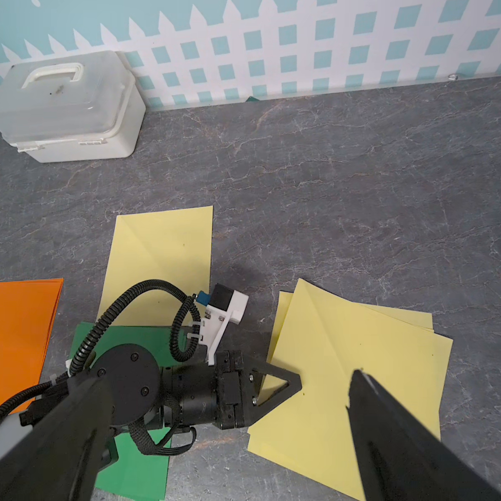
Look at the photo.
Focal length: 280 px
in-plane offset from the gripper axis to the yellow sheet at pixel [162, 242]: 0.112 m left / 0.131 m down
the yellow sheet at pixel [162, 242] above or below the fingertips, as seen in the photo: above
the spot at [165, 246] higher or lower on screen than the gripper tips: higher
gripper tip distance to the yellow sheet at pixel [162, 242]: 0.414 m
